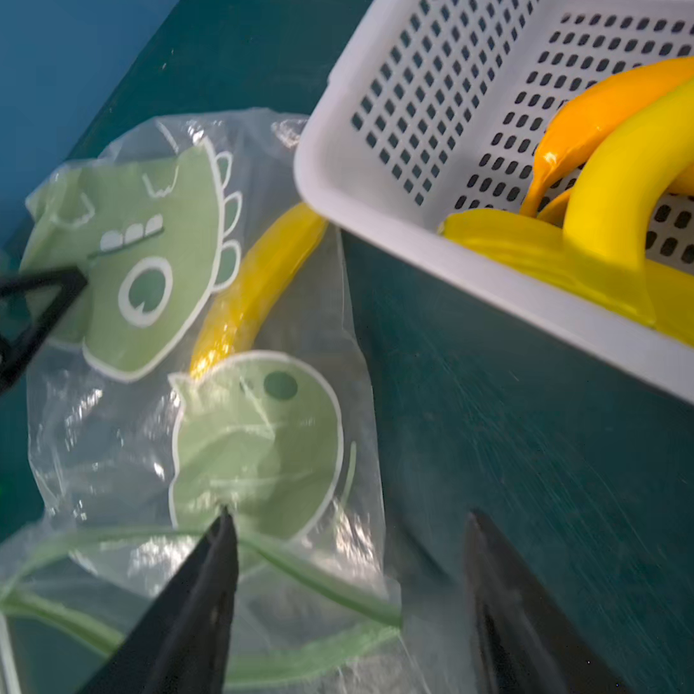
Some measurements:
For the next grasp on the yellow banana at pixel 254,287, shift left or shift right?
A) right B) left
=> B
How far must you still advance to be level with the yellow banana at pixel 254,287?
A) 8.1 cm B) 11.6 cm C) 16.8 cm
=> C
